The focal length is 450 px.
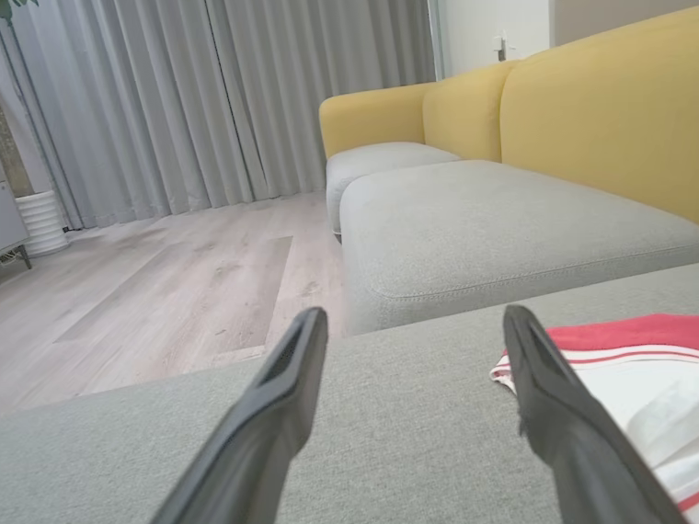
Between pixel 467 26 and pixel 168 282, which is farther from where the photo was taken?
pixel 467 26

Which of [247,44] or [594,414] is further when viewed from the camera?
[247,44]

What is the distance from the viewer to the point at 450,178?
1.13m

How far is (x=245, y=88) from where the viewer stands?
3436mm

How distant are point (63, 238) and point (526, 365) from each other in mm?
3460

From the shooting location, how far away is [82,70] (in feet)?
11.05

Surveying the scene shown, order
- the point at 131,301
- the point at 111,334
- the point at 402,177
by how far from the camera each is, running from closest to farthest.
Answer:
1. the point at 402,177
2. the point at 111,334
3. the point at 131,301

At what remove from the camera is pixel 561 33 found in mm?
1600

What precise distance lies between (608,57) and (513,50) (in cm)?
124.2

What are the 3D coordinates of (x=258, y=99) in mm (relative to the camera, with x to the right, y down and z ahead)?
(-649, -1189, 3459)

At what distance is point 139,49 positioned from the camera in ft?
10.97

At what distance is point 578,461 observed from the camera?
0.06m

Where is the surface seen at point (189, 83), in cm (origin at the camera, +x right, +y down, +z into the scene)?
(-112.5, -127.1, 341.2)

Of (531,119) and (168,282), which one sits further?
(168,282)

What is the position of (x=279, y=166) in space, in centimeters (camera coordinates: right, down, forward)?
(-52.7, -73.2, 360.2)

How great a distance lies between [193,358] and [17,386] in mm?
491

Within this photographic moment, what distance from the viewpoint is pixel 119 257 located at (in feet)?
8.35

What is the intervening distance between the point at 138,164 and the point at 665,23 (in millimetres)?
3530

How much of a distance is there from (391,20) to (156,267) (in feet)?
7.94

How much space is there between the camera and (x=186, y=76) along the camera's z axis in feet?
11.15

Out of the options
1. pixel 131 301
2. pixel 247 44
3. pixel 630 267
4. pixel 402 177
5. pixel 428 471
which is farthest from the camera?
pixel 247 44

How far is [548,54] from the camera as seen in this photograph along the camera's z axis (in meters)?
1.23

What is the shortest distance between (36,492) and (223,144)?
3484 mm
